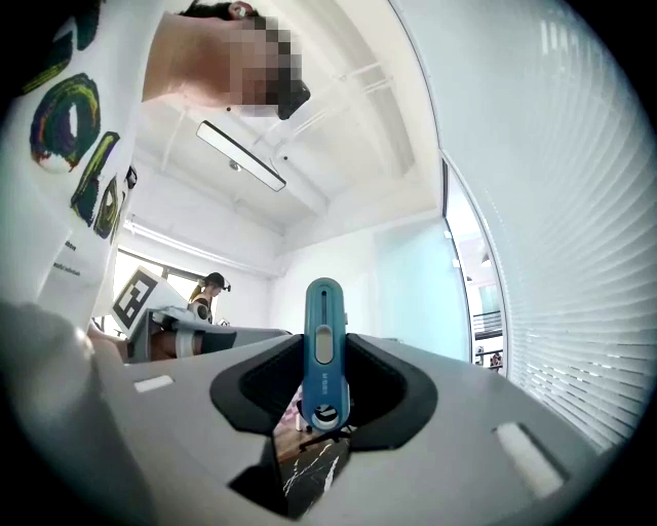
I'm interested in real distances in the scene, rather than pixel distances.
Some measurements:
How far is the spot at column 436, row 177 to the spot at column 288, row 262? 2.70 m
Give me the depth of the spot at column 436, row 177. 1.24 m
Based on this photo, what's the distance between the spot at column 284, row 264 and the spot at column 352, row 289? 1.65 m
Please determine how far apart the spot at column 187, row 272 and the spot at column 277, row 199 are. 2.18 m
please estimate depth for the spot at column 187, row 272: 2.20 m
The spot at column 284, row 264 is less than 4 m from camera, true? yes
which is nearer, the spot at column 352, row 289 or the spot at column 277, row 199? the spot at column 352, row 289
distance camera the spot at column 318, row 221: 2.94 m
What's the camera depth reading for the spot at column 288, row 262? 3.01 m
